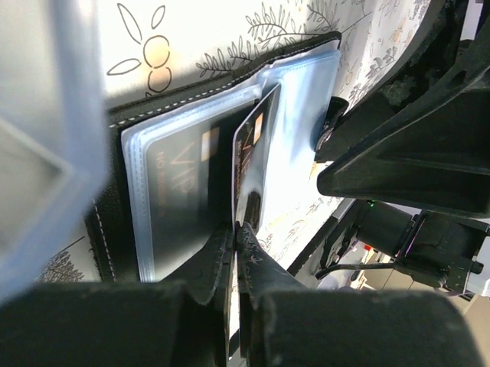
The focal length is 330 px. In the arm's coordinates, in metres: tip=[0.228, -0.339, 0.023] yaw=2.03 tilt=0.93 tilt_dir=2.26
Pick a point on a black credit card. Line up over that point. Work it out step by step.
Black credit card: pixel (251, 143)
Spot straight below the gripper: (210, 215)
Offset right in the picture ≈ 0.014 m
Offset up in the picture ≈ 0.037 m
Picture right, in the arm's axes = (cos(yaw), sin(yaw)) = (cos(2.03), sin(2.03)) = (-0.443, 0.896)
Picture up, in the arm's axes = (-sin(yaw), cos(yaw)) = (-0.896, -0.443)
Move = offset right × picture right + offset up × picture up = 0.014 × (-0.443, 0.896) + 0.037 × (-0.896, -0.443) = (-0.039, -0.004) m
Goal = tip + move = (0.228, -0.339) + (-0.039, -0.004) = (0.189, -0.343) m
Length of the move = √((-0.039)² + (-0.004)²) = 0.039 m
Already lined up (within 0.02 m)? 0.039 ≥ 0.02, so no
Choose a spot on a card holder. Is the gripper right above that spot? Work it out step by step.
Card holder: pixel (181, 124)
Spot straight below the gripper: (210, 215)
Offset right in the picture ≈ -0.020 m
Offset up in the picture ≈ 0.060 m
Picture right, in the arm's axes = (cos(yaw), sin(yaw)) = (cos(2.03), sin(2.03)) = (-0.443, 0.896)
Picture up, in the arm's axes = (-sin(yaw), cos(yaw)) = (-0.896, -0.443)
Move = offset right × picture right + offset up × picture up = -0.020 × (-0.443, 0.896) + 0.060 × (-0.896, -0.443) = (-0.045, -0.044) m
Goal = tip + move = (0.228, -0.339) + (-0.045, -0.044) = (0.183, -0.383) m
Length of the move = √((-0.045)² + (-0.044)²) = 0.063 m
Lined up (within 0.02 m)? 0.063 ≥ 0.02, so no
